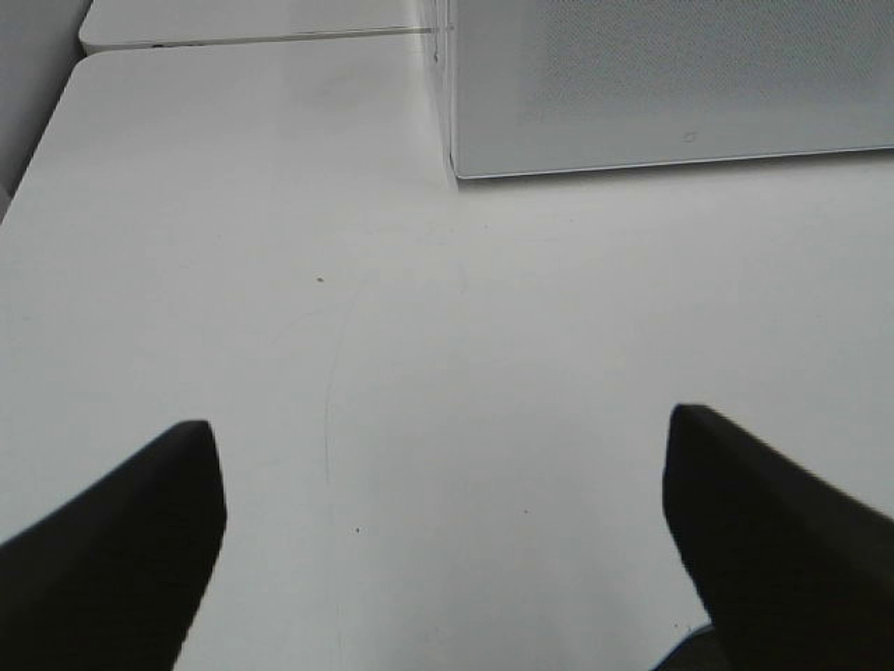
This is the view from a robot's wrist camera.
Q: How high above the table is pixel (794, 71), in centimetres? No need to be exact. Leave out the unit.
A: 9
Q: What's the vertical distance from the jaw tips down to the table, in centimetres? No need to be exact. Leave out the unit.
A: 25
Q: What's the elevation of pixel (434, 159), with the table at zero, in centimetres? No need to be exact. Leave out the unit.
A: 0
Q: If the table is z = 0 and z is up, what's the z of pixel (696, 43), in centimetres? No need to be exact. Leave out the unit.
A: 11
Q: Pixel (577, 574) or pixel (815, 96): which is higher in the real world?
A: pixel (815, 96)
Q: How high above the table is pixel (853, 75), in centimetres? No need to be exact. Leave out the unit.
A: 8
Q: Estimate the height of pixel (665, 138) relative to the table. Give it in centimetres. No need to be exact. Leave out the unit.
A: 4
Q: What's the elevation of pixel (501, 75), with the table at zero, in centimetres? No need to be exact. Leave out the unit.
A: 11
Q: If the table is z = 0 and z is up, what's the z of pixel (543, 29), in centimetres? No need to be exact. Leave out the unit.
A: 13
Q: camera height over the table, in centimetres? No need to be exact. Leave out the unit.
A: 37
